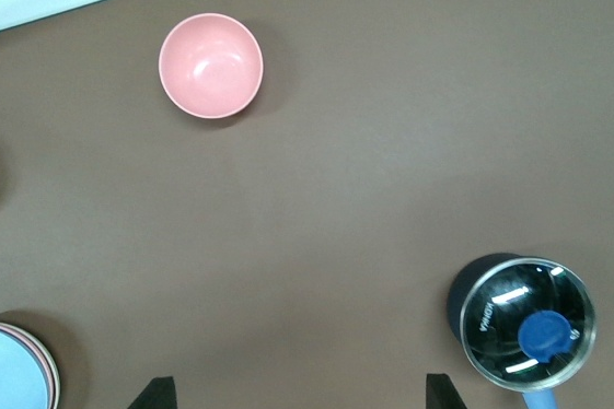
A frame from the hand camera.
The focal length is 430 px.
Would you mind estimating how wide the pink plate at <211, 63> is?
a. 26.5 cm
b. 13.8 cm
b. 13.8 cm
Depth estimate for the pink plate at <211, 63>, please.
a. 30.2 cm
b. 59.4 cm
b. 59.4 cm
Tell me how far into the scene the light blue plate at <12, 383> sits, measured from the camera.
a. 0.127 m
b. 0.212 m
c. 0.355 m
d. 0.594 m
d. 0.594 m
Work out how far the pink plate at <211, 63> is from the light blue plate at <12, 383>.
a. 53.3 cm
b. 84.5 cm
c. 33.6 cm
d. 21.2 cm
a. 53.3 cm
